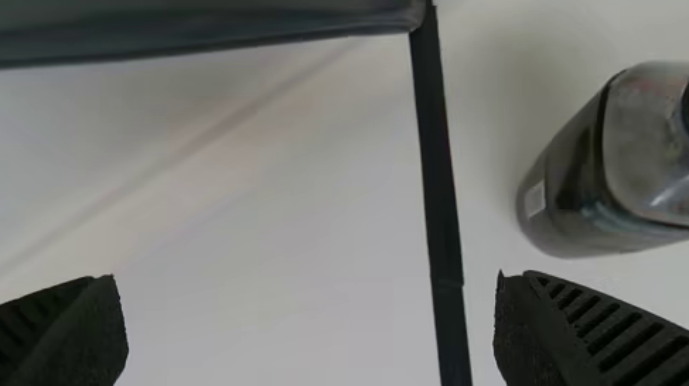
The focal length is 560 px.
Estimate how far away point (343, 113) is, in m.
0.336
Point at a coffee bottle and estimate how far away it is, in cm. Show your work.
Pixel: (603, 177)
Opposite edges: (643, 64), (684, 239)
Apparent size = √((684 - 643)² + (239 - 64)²) = 180 px
Real size ≈ 7.0 cm
Depth = focal length × real size / apparent size = 560 × 7.0 / 180 = 21.8 cm
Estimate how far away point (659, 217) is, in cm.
20.9
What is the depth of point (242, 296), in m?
0.319
